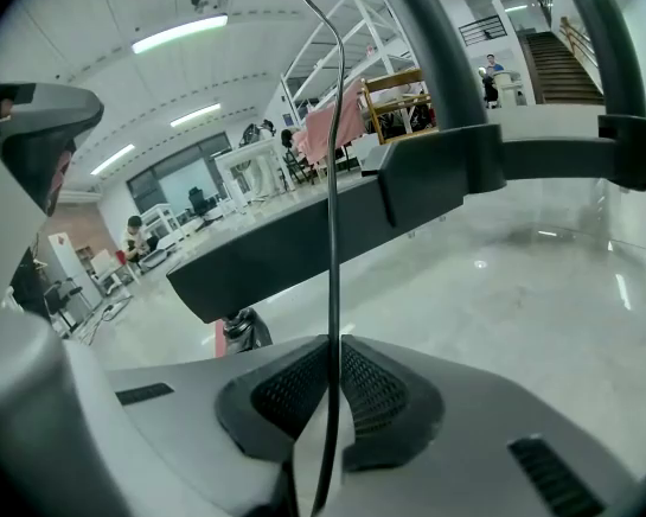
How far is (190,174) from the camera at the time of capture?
4.26 m

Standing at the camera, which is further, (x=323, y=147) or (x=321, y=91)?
(x=321, y=91)

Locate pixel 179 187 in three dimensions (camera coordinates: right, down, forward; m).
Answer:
(-4.137, -1.931, 4.234)

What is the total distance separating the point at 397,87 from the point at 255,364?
2.00 meters

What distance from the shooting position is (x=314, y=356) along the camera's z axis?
9.7 centimetres

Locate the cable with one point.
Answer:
(334, 234)

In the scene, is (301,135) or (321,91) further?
(321,91)

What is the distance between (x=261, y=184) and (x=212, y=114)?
3.39 meters

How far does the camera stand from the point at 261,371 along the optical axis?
69 millimetres

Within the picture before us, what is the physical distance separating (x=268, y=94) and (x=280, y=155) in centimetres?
369.8

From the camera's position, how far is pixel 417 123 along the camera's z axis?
1.44 m

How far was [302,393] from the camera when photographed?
0.09m

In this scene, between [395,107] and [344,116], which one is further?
[344,116]

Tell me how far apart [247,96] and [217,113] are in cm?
95.1

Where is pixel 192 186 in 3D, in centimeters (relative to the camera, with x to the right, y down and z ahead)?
(-380.8, -199.9, 441.0)

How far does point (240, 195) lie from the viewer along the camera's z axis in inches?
88.21

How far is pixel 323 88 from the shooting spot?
86.27 inches

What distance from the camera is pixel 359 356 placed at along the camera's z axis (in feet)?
0.30
